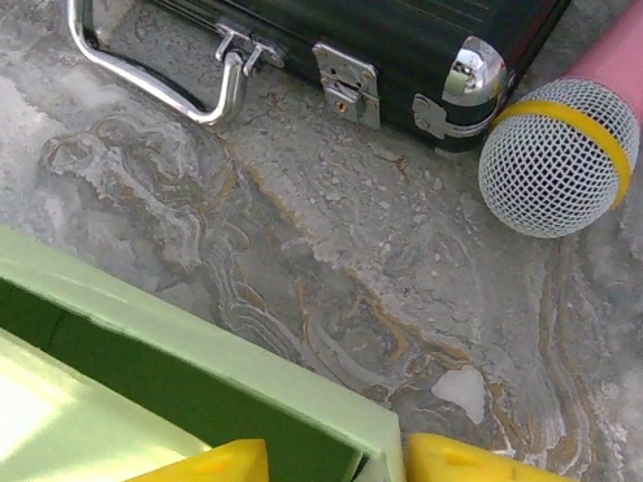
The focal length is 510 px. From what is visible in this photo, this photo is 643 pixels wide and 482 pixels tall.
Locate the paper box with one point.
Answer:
(150, 361)

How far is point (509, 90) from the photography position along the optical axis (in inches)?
7.42

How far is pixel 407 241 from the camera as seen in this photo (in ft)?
0.695

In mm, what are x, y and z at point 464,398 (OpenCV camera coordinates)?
(55, 61, 190)

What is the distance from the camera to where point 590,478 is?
0.175m

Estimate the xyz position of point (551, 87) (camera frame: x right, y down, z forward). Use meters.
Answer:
(0.079, -0.053, 0.175)

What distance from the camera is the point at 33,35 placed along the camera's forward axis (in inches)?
10.89

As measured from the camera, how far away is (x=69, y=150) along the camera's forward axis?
252 mm

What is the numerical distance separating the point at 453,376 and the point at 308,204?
0.094 meters

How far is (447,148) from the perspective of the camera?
0.656ft

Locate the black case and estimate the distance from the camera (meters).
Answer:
(344, 9), 0.175 meters

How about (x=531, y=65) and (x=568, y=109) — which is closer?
(x=568, y=109)

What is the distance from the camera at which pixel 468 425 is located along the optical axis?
18.7 cm

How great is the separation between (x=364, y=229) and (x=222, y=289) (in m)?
0.066

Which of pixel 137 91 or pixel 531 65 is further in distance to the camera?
pixel 137 91

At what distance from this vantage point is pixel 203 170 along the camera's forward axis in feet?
0.777

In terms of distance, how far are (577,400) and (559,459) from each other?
0.023 meters

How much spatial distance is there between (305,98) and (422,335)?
0.121 m

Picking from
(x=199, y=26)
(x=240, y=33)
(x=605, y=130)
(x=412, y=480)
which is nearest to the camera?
(x=412, y=480)
